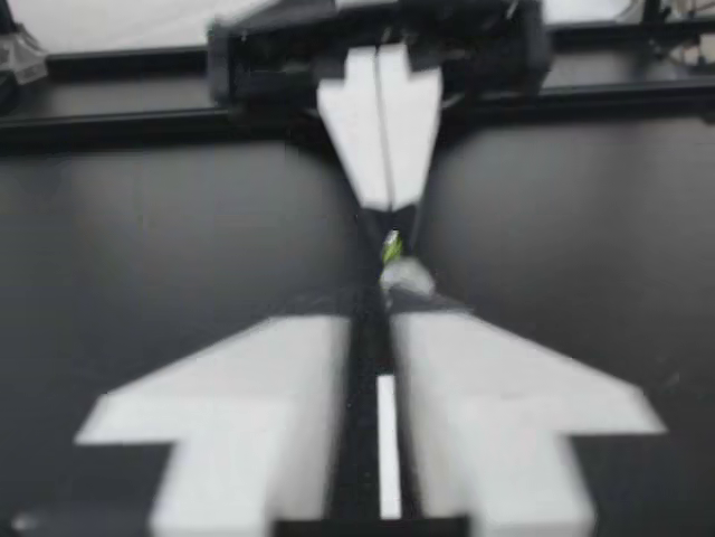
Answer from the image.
Q1. The spot at (187, 298) closer than 20 centimetres to the lens? Answer yes or no.
A1. No

Q2. Looking at this photo, what's the depth of the spot at (151, 64)? Tell me briefly.
A2. It's 82.8 centimetres away.

Q3. What is the depth value of the spot at (218, 248)? Tell me briefly.
A3. The camera is 54.6 centimetres from the spot at (218, 248).

Q4. The spot at (171, 278) or the spot at (460, 119), farther from camera? Tell me briefly.
A4. The spot at (460, 119), by depth.

Q5. What depth does the camera see the spot at (306, 214) at? Tell me briefly.
A5. 57.4 centimetres or so.

Q6. Along the viewing direction, how far away is the spot at (635, 170)? Tell me briefly.
A6. I'd say 58.9 centimetres.

Q7. How far apart are the spot at (218, 248) and the spot at (187, 298) in real space, point to point? Tell me briefly.
A7. Around 5.7 centimetres, point to point.

Q8. Please determine how far apart the spot at (306, 214) and the spot at (171, 278) are. Tell me briefly.
A8. They're about 11.8 centimetres apart.

